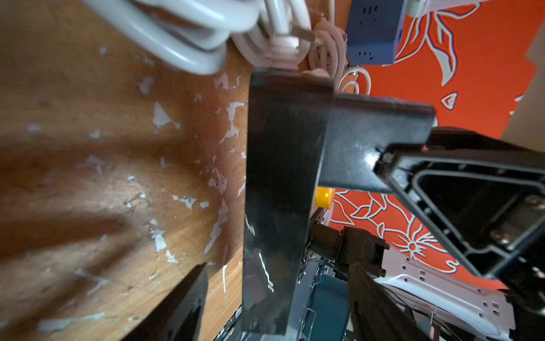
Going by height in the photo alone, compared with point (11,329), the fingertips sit higher.
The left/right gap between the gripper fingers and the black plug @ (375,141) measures 4.8 centimeters right.
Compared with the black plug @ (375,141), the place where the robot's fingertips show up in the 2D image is lower.
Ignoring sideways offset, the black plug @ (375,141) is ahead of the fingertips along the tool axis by 2.5 centimeters.
